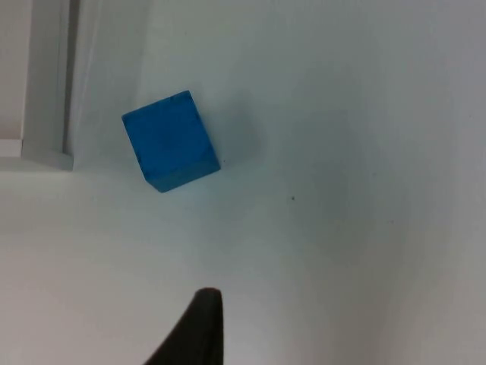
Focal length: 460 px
To fit around the blue block, the fingers should spread 4.8 centimeters.
